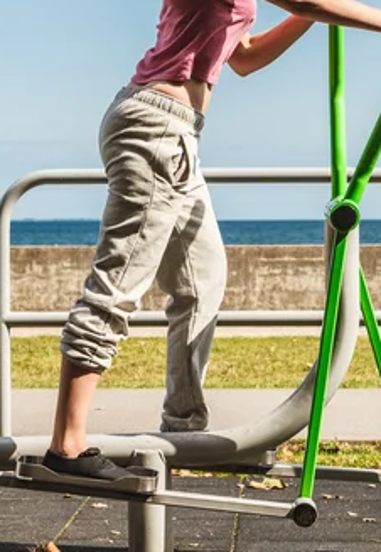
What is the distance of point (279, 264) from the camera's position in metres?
15.8

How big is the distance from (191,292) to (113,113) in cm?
53

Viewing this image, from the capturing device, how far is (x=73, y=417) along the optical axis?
13.3 feet

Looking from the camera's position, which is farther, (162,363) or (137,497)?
(162,363)

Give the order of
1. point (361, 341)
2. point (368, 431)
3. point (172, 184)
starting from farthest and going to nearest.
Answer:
point (361, 341) → point (368, 431) → point (172, 184)

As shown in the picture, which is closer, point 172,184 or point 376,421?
point 172,184

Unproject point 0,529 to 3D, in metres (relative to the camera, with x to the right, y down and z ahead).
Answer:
(-0.58, 0.77, 5.03)

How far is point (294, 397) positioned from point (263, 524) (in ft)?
3.17

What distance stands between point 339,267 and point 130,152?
2.01ft

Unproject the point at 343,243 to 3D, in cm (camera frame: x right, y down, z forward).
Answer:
(39, -8, 416)

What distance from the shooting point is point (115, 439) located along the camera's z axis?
13.9 ft

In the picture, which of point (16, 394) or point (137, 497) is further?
point (16, 394)

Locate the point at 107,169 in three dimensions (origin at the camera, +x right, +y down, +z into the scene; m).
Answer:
(-0.21, -0.27, 4.11)

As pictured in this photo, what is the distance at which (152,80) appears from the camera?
409 centimetres

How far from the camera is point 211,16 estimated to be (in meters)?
4.08

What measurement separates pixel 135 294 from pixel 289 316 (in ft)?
8.52

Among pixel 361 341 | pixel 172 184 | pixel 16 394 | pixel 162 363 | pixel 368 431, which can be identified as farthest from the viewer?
pixel 361 341

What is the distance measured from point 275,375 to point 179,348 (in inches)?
282

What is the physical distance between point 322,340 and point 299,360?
340 inches

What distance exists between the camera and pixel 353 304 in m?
4.27

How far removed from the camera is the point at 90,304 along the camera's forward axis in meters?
4.02

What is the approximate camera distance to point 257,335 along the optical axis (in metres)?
16.2

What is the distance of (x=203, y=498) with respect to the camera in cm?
403
